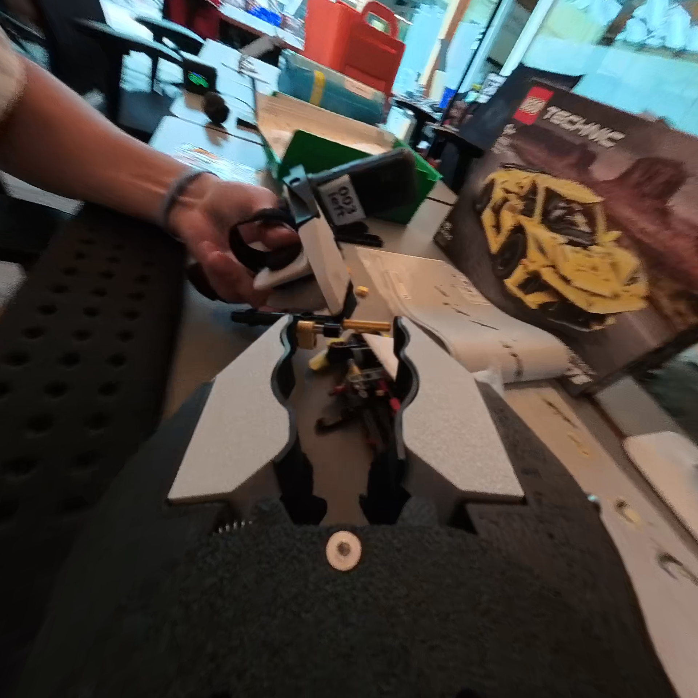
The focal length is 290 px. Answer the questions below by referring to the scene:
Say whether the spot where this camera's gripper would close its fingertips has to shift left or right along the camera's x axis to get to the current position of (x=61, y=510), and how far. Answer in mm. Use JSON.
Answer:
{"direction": "left", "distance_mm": 132}

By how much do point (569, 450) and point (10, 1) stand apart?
3.879 meters

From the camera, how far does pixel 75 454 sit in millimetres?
151

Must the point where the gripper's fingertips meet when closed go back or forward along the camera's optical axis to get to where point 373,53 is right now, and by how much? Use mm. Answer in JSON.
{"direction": "forward", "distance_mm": 922}

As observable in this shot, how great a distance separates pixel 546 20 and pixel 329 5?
210.88 inches

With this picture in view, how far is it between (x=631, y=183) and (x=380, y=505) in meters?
0.442

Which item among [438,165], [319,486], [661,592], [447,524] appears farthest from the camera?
[438,165]

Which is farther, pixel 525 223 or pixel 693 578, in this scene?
pixel 525 223

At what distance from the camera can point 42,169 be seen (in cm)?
26.3

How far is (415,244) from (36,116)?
49.4 cm

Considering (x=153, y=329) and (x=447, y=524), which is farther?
(x=153, y=329)

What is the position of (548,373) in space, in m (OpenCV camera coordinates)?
(0.240, 0.029, 0.353)

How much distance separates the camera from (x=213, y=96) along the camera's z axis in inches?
22.39

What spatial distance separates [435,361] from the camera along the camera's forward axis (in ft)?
0.330

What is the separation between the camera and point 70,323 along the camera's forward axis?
0.644 ft

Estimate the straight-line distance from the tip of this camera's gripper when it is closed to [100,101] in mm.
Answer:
1455

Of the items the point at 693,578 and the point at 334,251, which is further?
the point at 693,578

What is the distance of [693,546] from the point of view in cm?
28.9

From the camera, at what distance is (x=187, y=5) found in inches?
81.45

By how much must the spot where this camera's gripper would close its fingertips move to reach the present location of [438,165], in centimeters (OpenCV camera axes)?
(45.0, -91.1, 132.3)

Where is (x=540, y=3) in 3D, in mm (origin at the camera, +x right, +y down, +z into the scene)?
(2639, -4760, 4030)

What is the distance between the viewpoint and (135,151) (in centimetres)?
26.4

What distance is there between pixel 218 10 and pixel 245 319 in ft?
10.330

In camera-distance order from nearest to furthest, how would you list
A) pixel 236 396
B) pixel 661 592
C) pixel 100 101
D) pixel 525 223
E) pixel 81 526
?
pixel 236 396 → pixel 81 526 → pixel 661 592 → pixel 525 223 → pixel 100 101

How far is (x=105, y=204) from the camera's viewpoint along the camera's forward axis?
28.2 cm

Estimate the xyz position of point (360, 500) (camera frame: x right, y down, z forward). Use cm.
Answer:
(0.8, 10.7, 20.6)

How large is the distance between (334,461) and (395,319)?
0.132m
